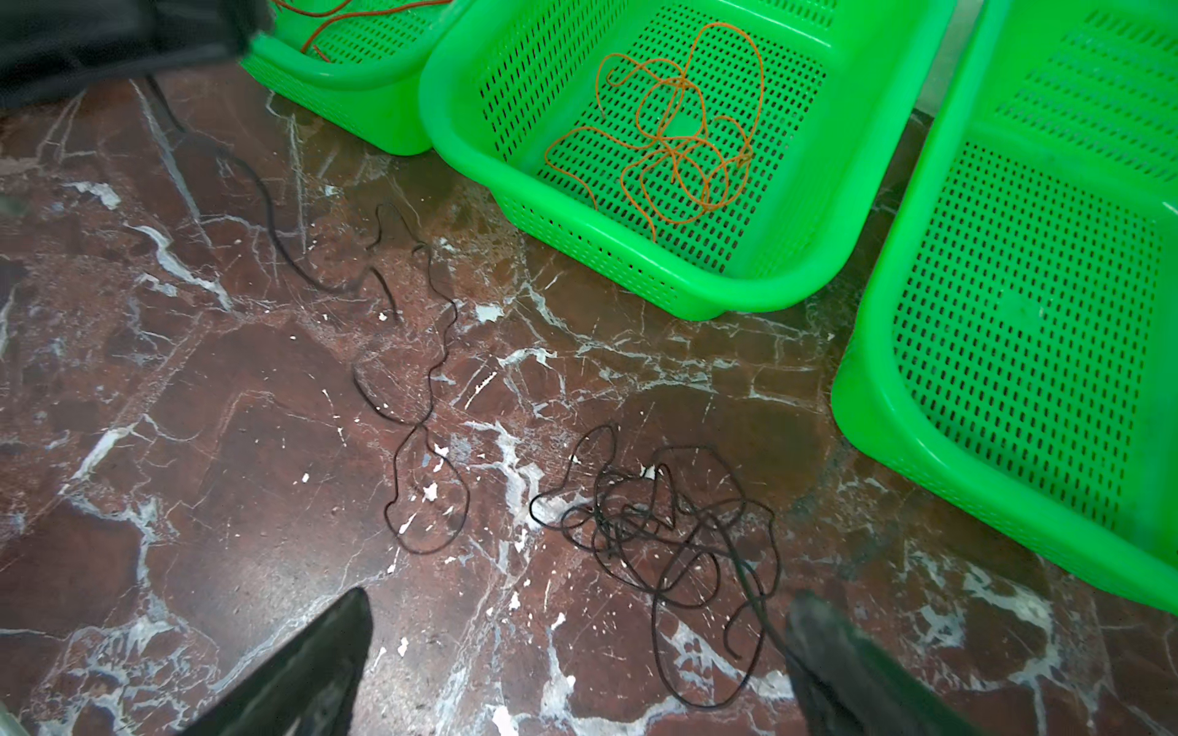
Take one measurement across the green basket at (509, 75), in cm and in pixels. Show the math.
Real size ≈ 24.3 cm
Opposite edges: (446, 159), (889, 159)
Size in pixels = 889 − 446 = 443 px
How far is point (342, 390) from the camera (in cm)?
29.0
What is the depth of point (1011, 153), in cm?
34.8
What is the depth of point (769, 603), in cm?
24.9
